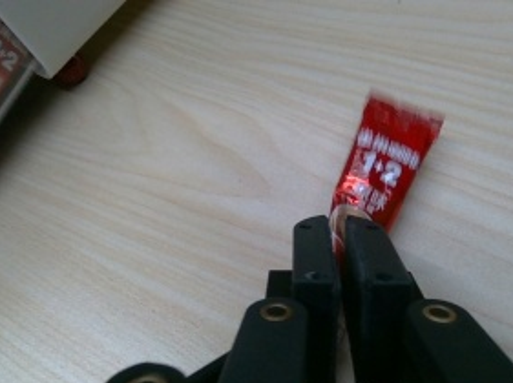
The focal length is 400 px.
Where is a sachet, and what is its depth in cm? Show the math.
Location: (387, 159)
Opposite edges: (345, 166), (408, 190)
Size in the image = sqrt((408 - 345)**2 + (190 - 166)**2) = 67 px
Real size ~ 2.0 cm
Depth = focal length * real size / size in the image = 400 * 2.0 / 67 = 11.9 cm
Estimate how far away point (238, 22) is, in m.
0.191
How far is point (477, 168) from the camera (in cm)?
14.2
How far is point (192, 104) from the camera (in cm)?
17.1
